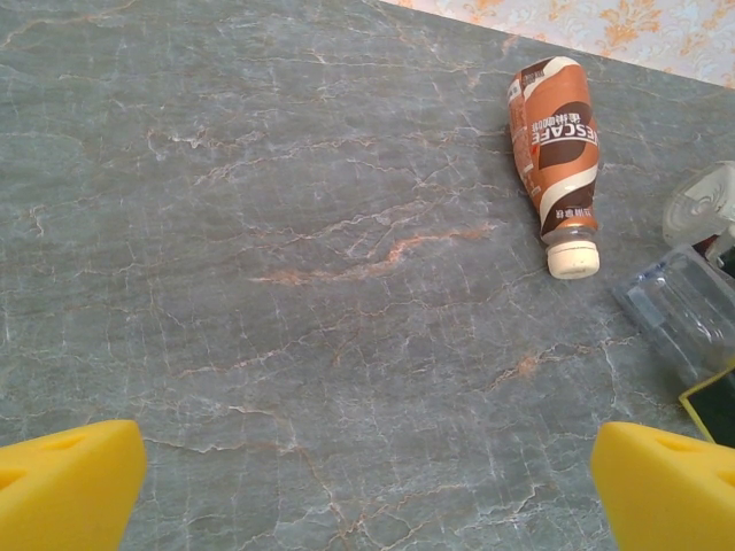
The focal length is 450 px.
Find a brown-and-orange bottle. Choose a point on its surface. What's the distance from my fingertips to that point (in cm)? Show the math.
Where the fingertips would meet: at (367, 443), depth ≈ 9.4 cm
Brown-and-orange bottle: at (552, 121), depth ≈ 32.0 cm
Ahead = object depth − fingertip depth = 32.0 − 9.4 = 22.6 cm
Right of the fingertips ≈ 13.5 cm
Down from the fingertips ≈ -14.6 cm
Straight-line distance = √(ahead² + right² + down²) = √(22.6² + 13.5² + (-14.6)²) = 30.1 cm
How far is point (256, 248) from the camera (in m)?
0.292
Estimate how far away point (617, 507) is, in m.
0.087
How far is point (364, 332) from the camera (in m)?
0.281
